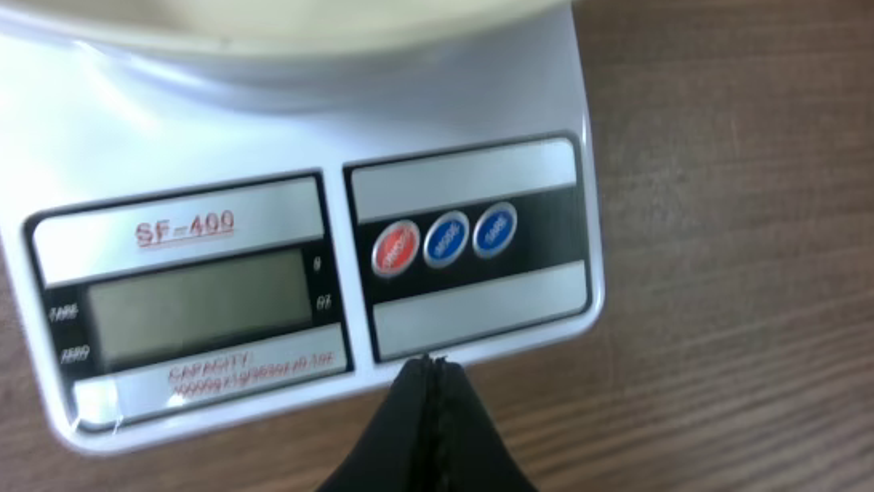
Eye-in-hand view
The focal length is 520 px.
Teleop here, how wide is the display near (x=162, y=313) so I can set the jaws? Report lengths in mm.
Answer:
19 mm
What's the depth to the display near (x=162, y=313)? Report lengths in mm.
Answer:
126 mm
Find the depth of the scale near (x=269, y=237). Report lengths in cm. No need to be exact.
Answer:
13 cm
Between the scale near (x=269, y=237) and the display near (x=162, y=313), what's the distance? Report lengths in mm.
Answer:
31 mm
